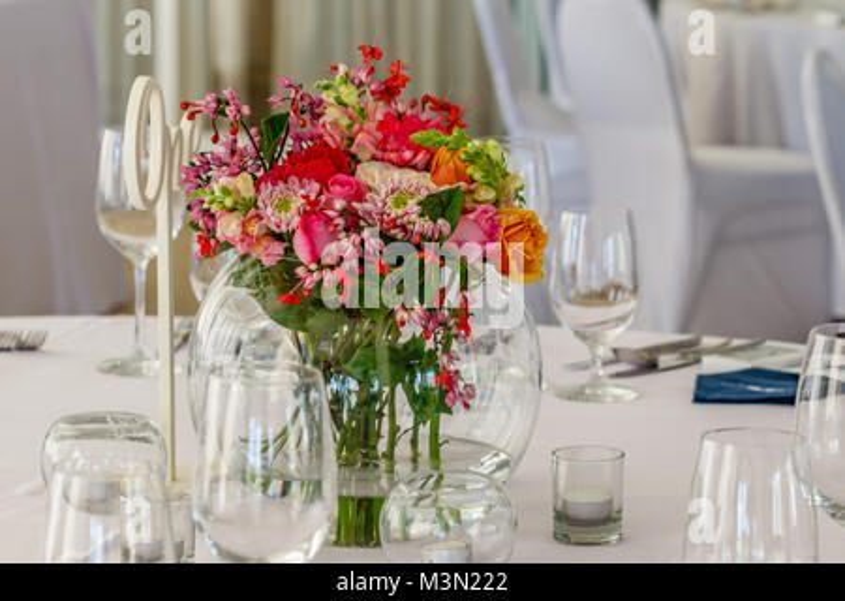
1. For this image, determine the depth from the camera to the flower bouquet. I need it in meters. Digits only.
1.45
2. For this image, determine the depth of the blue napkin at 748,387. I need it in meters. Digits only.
1.91
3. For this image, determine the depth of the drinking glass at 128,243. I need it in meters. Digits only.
2.07
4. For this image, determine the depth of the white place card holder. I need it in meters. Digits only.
1.57
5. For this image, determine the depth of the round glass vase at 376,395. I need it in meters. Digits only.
1.48
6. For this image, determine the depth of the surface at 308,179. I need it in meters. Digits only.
1.47
